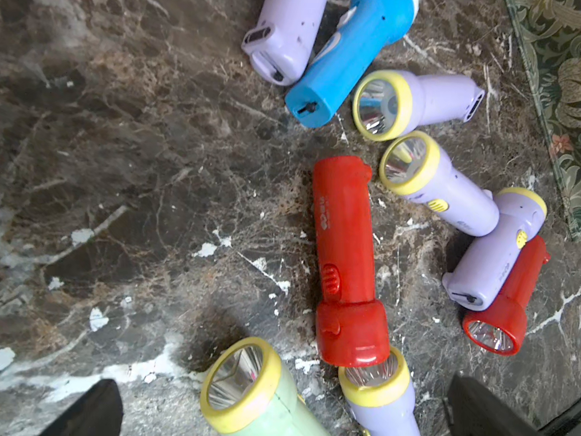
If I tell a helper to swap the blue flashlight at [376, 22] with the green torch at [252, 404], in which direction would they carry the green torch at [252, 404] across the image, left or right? right
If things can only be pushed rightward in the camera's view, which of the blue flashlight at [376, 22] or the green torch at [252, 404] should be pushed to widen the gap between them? the blue flashlight
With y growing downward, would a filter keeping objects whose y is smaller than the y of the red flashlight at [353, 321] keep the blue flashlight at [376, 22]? yes
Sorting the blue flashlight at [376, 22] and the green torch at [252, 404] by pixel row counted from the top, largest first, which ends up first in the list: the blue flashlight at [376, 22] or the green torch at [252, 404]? the green torch
